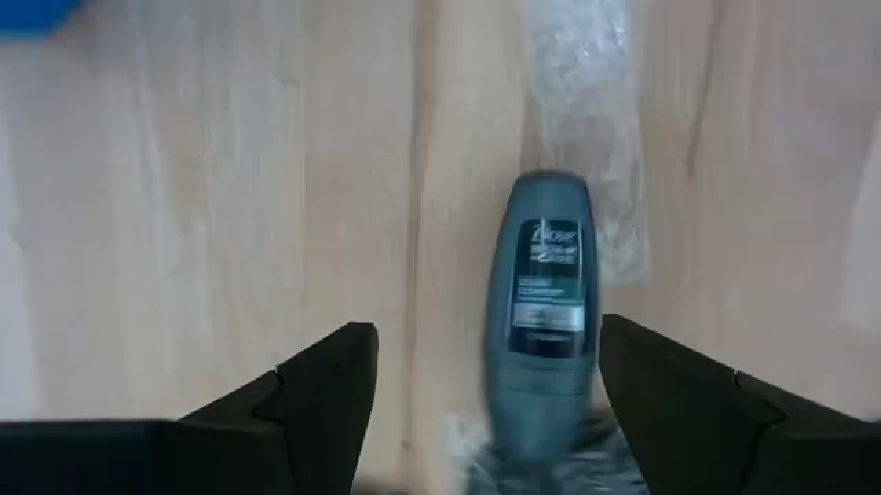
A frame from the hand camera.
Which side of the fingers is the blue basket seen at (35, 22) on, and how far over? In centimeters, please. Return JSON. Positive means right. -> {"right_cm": -17.5}
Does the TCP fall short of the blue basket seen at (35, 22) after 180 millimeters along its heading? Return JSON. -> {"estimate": false}
